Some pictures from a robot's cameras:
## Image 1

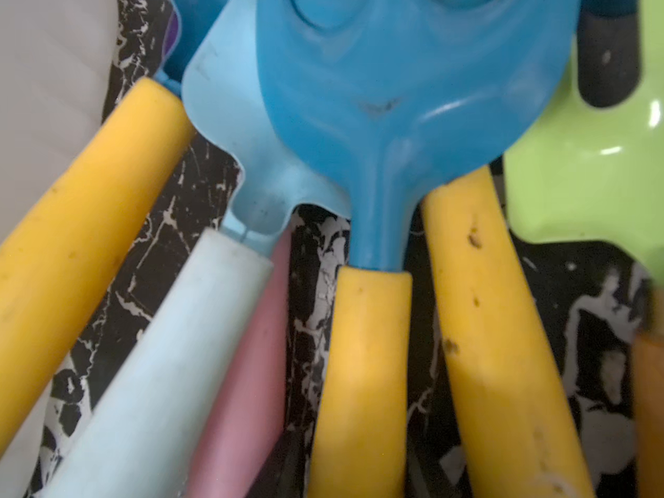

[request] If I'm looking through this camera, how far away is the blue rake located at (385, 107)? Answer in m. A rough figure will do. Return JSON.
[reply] {"answer_m": 0.07}
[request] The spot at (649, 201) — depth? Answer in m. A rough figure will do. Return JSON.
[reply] {"answer_m": 0.07}
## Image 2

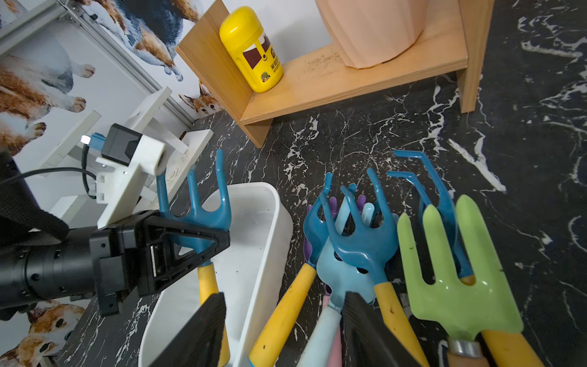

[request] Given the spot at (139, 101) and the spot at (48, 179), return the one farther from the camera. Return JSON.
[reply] {"answer": "spot at (139, 101)"}
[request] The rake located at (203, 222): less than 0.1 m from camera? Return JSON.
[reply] {"answer": false}
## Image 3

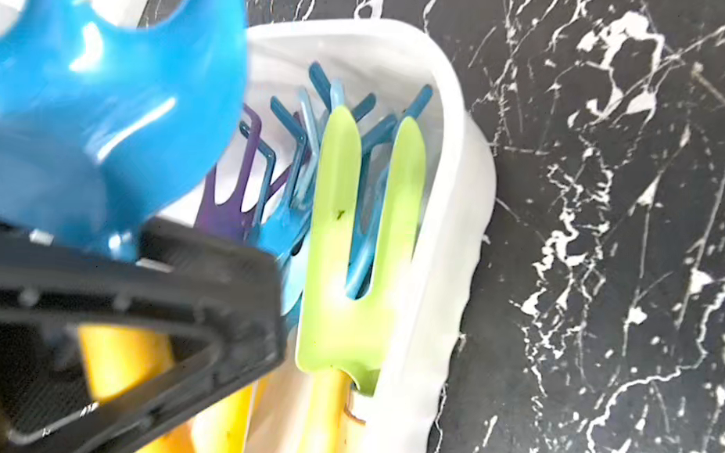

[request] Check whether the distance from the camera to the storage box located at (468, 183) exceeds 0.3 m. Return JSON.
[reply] {"answer": false}
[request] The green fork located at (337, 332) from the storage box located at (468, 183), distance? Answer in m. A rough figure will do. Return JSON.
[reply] {"answer_m": 0.07}
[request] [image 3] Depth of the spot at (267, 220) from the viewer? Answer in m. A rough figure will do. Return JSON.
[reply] {"answer_m": 0.26}
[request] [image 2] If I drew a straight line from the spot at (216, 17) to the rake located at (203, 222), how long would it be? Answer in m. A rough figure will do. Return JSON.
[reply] {"answer_m": 0.35}
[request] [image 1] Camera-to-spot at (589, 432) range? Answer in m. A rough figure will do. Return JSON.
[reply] {"answer_m": 0.09}
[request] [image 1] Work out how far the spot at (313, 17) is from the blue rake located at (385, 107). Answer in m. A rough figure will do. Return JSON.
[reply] {"answer_m": 0.03}
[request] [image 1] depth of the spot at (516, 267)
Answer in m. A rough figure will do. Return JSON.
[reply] {"answer_m": 0.07}
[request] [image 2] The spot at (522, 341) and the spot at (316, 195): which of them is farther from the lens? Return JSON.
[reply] {"answer": "spot at (316, 195)"}
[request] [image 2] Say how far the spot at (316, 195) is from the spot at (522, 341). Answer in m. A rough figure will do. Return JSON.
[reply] {"answer_m": 0.23}
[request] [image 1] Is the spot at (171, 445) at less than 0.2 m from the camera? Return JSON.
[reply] {"answer": true}
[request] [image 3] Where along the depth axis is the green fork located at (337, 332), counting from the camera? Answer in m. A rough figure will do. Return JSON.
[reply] {"answer_m": 0.20}
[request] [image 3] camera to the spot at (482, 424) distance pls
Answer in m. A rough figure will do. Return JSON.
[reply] {"answer_m": 0.22}
